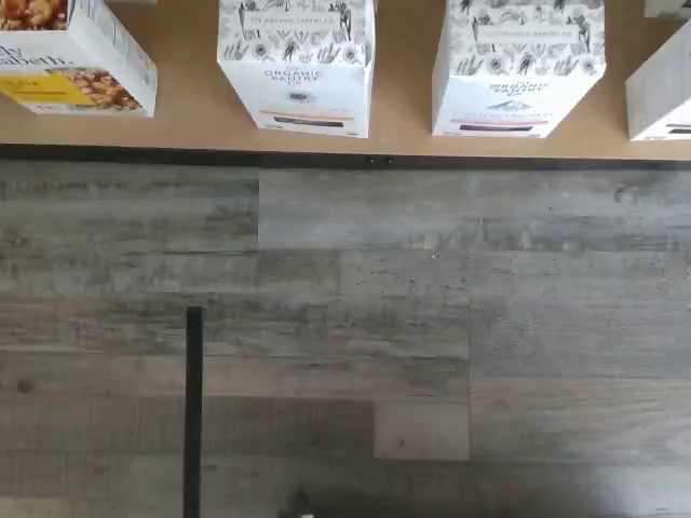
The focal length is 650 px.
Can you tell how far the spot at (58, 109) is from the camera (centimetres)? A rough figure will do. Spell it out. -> Sixty-eight centimetres.
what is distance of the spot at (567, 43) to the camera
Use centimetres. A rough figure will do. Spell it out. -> Fifty-one centimetres.
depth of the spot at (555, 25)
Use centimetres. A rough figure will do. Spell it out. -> Fifty-one centimetres.
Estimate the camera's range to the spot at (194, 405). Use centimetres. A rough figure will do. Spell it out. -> Seventy-five centimetres.
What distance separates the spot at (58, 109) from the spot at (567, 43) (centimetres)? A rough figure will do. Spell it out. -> Fifty centimetres.
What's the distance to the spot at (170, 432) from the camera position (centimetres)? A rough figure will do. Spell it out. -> Seventy-five centimetres.
